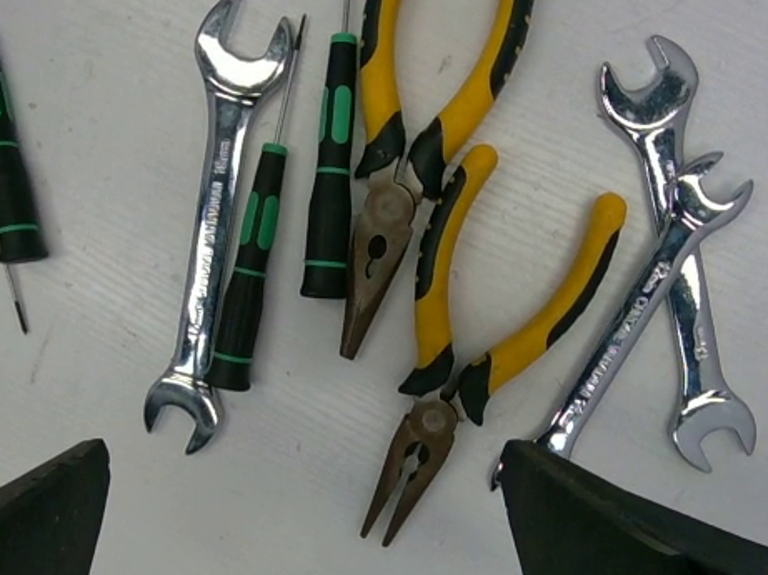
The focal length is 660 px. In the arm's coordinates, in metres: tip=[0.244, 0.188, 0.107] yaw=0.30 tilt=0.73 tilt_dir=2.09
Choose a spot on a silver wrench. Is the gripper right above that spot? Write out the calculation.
Silver wrench: pixel (695, 217)
Going straight down, the gripper lands at: (361, 373)
Offset right in the picture ≈ 0.120 m
Offset up in the picture ≈ 0.060 m
Picture right, in the arm's axes = (cos(yaw), sin(yaw)) = (cos(0.30), sin(0.30)) = (0.955, 0.296)
Picture up, in the arm's axes = (-sin(yaw), cos(yaw)) = (-0.296, 0.955)
Move = offset right × picture right + offset up × picture up = 0.120 × (0.955, 0.296) + 0.060 × (-0.296, 0.955) = (0.097, 0.093) m
New position = tip + move = (0.244, 0.188) + (0.097, 0.093) = (0.341, 0.281) m
Length of the move = √(0.097² + 0.093²) = 0.134 m
Lined up (within 0.02 m)? 0.134 ≥ 0.02, so no
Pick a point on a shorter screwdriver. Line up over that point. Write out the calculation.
Shorter screwdriver: pixel (244, 300)
Going straight down, the gripper lands at: (361, 373)
Offset right in the picture ≈ -0.045 m
Offset up in the picture ≈ 0.031 m
Picture right, in the arm's axes = (cos(yaw), sin(yaw)) = (cos(0.30), sin(0.30)) = (0.955, 0.296)
Picture up, in the arm's axes = (-sin(yaw), cos(yaw)) = (-0.296, 0.955)
Move = offset right × picture right + offset up × picture up = -0.045 × (0.955, 0.296) + 0.031 × (-0.296, 0.955) = (-0.052, 0.016) m
New position = tip + move = (0.244, 0.188) + (-0.052, 0.016) = (0.192, 0.204) m
Length of the move = √((-0.052)² + 0.016²) = 0.054 m
Lined up before moving (within 0.02 m)? 0.054 ≥ 0.02, so no
